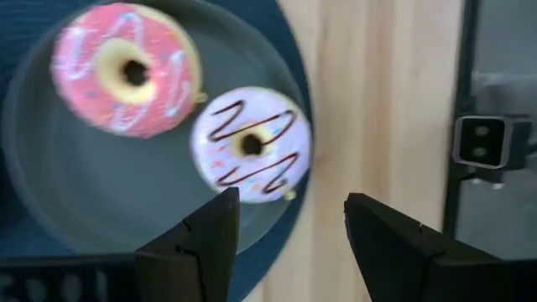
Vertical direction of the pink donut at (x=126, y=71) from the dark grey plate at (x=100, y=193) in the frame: up
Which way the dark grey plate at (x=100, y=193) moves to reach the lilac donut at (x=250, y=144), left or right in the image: right.
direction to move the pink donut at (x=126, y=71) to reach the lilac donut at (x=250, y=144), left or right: right
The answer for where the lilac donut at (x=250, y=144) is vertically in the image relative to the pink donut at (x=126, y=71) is down.
